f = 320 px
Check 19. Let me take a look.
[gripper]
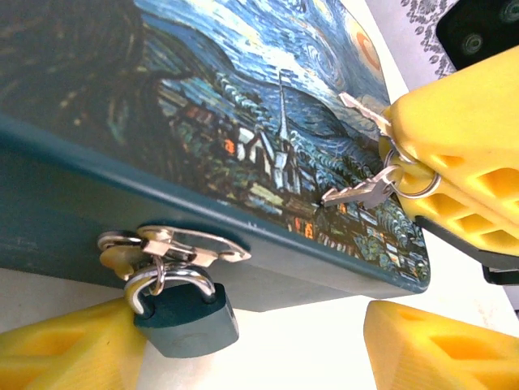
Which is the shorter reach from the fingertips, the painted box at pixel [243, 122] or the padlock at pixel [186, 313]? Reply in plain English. The hand is nearer to either the painted box at pixel [243, 122] or the padlock at pixel [186, 313], and that one is the padlock.
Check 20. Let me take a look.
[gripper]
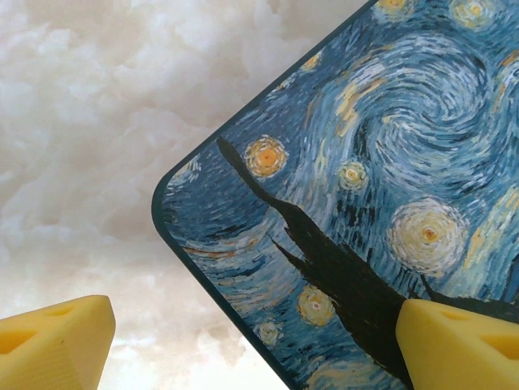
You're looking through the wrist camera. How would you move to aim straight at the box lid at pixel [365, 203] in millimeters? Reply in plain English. Centering the claw on the box lid at pixel [365, 203] means moving it 44 mm right and 13 mm up.
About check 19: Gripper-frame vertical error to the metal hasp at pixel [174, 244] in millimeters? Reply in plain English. In tool coordinates, the vertical delta from the gripper's pointing axis to the metal hasp at pixel [174, 244] is 38 mm up.
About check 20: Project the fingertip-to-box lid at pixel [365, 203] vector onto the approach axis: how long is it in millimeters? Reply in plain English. Looking down the gripper's axis, the fingertips are behind the box lid at pixel [365, 203] by 45 mm.
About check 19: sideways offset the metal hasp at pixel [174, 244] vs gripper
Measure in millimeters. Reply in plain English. Measured left/right from the fingertips, the metal hasp at pixel [174, 244] sits 16 mm left.
